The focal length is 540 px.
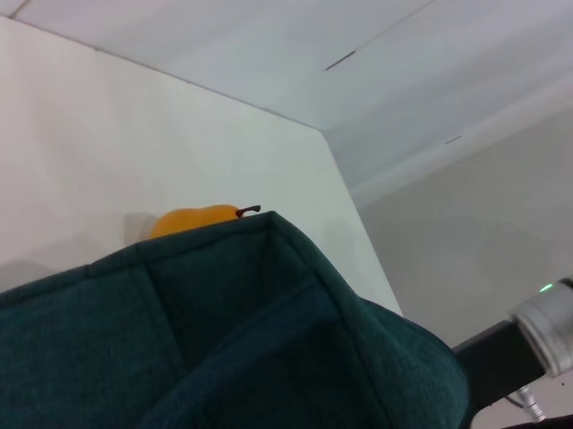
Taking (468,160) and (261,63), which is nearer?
(261,63)

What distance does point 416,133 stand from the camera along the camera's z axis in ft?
3.761

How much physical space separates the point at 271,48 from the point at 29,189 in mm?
322

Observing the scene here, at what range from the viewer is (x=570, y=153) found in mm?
1447

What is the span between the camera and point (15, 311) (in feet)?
0.978

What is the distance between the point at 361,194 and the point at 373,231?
7.85 inches

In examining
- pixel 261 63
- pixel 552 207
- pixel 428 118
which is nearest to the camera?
pixel 261 63

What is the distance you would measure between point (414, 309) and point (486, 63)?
93.3 cm

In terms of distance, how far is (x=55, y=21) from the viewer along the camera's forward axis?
1.403 feet

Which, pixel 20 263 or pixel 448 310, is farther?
pixel 448 310

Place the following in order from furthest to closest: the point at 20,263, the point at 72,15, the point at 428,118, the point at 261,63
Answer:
the point at 428,118 > the point at 261,63 > the point at 72,15 > the point at 20,263

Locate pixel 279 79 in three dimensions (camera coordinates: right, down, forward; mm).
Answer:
(-1, -170, 672)

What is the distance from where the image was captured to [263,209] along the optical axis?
2.099ft

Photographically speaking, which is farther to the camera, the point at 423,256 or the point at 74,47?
the point at 423,256

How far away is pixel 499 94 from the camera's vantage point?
1.084m

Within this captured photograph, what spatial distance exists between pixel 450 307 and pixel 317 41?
1194 mm

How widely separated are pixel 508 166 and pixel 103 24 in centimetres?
129.7

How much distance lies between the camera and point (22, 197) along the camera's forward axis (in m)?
0.357

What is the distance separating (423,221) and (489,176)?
21.7cm

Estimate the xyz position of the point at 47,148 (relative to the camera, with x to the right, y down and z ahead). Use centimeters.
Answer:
(-16.6, -4.9, 39.2)

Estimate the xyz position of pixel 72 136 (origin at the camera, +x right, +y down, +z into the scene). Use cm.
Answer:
(-15.8, -6.2, 41.9)

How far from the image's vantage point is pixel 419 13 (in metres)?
0.643

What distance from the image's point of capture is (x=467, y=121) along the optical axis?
120.1 cm
